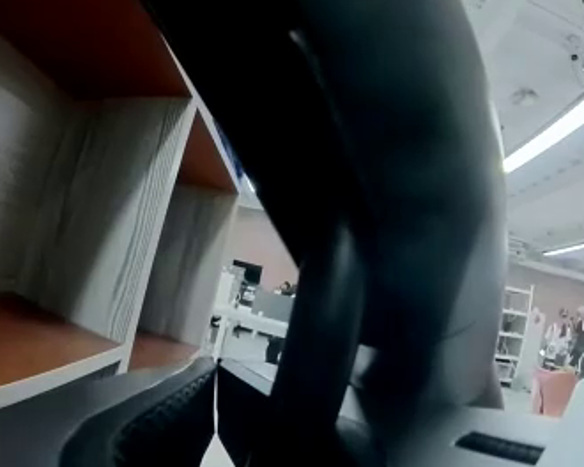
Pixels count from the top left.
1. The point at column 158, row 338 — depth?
38.4 cm
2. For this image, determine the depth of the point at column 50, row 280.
17.0 cm
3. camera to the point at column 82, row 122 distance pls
19.6 cm
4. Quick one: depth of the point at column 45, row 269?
17.1 cm
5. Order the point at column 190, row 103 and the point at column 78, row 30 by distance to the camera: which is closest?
the point at column 78, row 30
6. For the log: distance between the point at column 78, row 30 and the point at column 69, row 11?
1.8 cm
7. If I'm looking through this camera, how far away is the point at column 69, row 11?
9.7 cm
